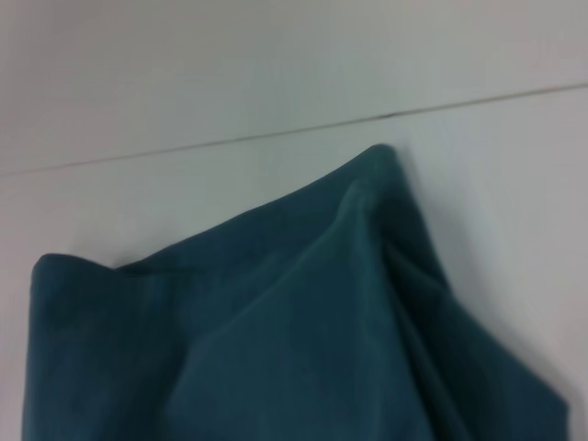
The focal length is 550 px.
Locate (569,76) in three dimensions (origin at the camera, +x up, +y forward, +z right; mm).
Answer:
(80, 307, 147)

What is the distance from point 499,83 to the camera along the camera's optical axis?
32.5cm

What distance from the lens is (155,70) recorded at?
49.2 centimetres

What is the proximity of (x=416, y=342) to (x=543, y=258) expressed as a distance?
72 millimetres

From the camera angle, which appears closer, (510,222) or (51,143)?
(510,222)

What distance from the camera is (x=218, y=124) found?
1.382 ft

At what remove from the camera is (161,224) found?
399mm

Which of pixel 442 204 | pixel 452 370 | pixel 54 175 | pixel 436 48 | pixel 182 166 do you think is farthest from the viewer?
pixel 54 175

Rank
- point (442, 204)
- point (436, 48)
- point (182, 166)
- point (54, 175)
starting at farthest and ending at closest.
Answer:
1. point (54, 175)
2. point (182, 166)
3. point (436, 48)
4. point (442, 204)

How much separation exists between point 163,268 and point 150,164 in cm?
10.2

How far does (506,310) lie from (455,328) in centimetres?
2.5

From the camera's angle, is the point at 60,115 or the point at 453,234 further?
the point at 60,115

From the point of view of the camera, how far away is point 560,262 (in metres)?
0.264

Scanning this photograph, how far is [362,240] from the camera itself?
29.2 centimetres

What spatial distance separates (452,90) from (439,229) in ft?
0.306

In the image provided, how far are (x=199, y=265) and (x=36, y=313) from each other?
10.2 cm

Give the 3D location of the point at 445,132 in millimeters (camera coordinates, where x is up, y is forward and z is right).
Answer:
(52, 326, 85)

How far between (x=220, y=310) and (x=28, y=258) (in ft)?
0.667

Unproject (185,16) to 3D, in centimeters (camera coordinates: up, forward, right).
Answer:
(18.7, 51.0, -10.4)

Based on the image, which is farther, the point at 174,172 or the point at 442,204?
the point at 174,172

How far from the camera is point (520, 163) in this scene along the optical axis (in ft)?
0.972

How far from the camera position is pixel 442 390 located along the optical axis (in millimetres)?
258

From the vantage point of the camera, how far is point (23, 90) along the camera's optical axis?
0.586 meters
